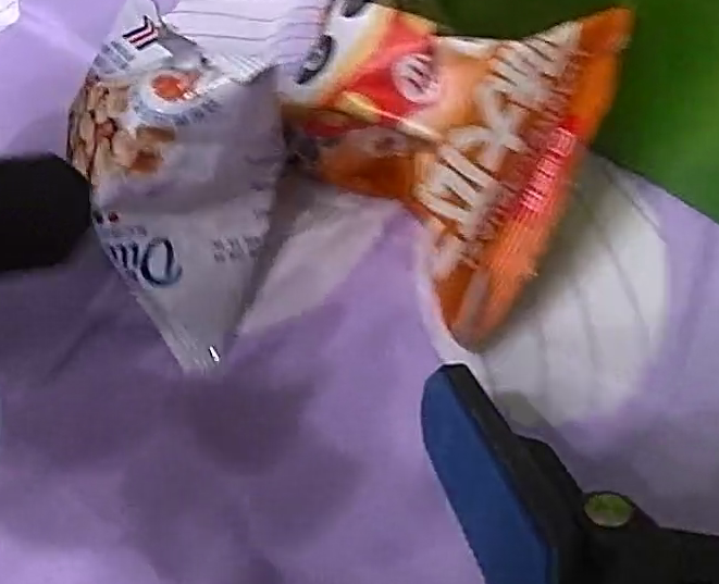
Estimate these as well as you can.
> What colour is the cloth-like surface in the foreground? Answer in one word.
Purple
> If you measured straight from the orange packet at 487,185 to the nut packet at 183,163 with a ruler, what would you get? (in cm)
Roughly 6.7 cm.
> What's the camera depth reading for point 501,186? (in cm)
Roughly 13.8 cm.
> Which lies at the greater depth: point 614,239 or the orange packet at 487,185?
Point 614,239.
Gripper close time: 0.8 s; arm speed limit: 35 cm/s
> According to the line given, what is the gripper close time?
The gripper close time is 0.8 s.
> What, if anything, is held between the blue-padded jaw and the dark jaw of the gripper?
The gripper isn't holding anything between its jaws.
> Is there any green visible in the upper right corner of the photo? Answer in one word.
Yes
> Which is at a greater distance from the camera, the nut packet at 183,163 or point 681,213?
Point 681,213.
